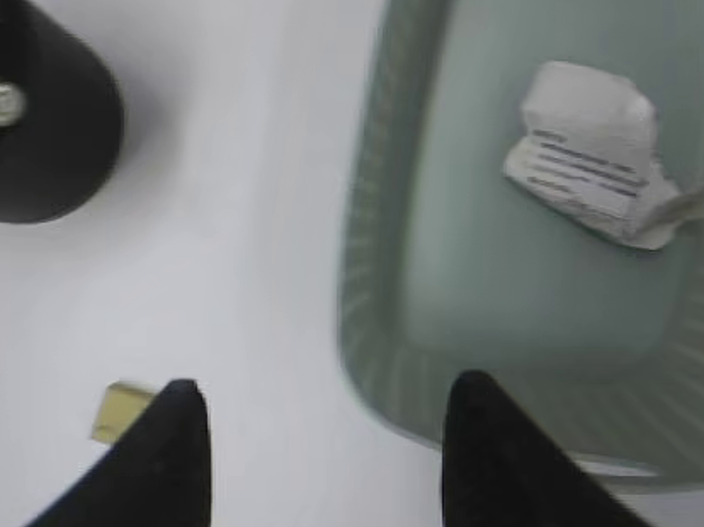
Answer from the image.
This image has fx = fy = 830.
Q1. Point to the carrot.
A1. This photo doesn't show any carrot.

